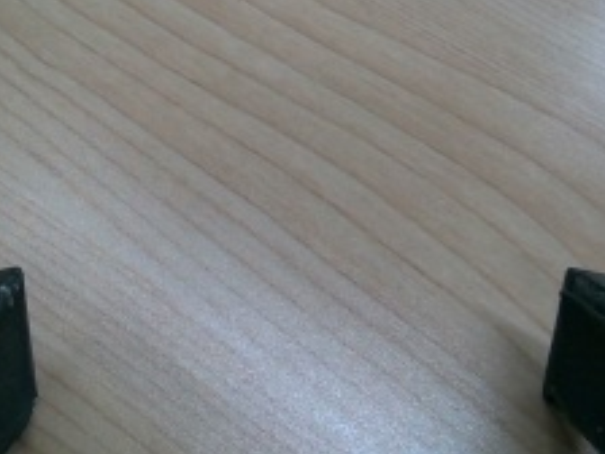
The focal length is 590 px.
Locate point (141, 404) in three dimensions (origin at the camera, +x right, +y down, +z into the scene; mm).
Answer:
(-27, 30, 96)

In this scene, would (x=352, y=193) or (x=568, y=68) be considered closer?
(x=352, y=193)

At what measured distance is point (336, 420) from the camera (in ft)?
0.321

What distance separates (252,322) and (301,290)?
1.1 centimetres

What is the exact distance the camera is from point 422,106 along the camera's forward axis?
5.31 inches

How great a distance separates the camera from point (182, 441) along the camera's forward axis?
3.68 inches

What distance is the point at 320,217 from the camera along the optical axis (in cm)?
11.8

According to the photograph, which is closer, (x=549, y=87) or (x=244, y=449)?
(x=244, y=449)

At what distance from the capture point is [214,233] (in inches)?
4.48

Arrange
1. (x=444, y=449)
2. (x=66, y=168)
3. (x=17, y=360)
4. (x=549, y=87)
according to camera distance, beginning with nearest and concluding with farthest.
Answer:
1. (x=17, y=360)
2. (x=444, y=449)
3. (x=66, y=168)
4. (x=549, y=87)

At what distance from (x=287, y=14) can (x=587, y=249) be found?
0.086 m

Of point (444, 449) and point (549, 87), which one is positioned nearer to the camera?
point (444, 449)

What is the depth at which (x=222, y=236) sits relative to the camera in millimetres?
114

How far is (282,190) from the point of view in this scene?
0.395 ft

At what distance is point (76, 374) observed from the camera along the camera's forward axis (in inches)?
3.82

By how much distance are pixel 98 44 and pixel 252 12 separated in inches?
1.50

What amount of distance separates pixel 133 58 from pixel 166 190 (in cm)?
3.8

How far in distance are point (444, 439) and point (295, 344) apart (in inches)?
1.14

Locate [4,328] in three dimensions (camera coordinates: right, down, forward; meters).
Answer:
(-0.039, 0.013, 0.071)

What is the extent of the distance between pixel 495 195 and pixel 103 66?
3.57 inches

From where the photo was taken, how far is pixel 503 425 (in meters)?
0.100

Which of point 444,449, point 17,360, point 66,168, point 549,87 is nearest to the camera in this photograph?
point 17,360

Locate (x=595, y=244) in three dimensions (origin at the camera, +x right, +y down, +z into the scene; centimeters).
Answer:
(5.6, 0.4, 12.0)
